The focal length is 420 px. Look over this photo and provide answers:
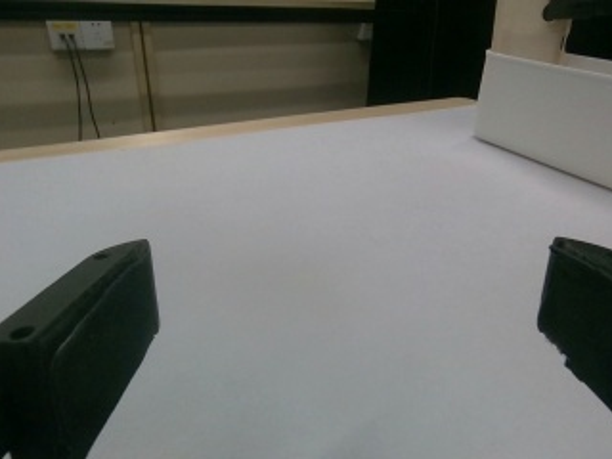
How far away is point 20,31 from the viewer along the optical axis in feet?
3.69

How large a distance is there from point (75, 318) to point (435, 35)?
1.57 m

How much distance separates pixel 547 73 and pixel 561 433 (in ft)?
1.11

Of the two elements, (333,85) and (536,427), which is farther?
(333,85)

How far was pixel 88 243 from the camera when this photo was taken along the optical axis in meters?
0.26

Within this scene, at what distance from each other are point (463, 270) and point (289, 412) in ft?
0.49

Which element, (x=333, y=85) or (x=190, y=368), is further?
(x=333, y=85)

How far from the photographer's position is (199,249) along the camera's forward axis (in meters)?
0.27

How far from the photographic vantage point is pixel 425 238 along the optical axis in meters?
0.29

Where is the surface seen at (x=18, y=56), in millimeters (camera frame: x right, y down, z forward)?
(-802, -483, 1148)

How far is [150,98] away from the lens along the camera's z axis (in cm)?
142.2

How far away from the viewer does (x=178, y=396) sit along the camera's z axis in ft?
0.58

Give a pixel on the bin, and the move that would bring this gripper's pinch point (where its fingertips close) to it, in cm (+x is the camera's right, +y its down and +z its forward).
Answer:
[590, 144], offset (25.0, -8.6, 26.3)

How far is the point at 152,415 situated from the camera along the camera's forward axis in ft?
0.55

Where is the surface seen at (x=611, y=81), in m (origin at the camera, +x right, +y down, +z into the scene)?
(0.259, -0.126, 0.350)

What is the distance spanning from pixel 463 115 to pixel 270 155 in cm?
30.1

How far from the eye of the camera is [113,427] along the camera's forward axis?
0.16m

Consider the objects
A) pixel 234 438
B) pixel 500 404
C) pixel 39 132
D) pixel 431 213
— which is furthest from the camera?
pixel 39 132
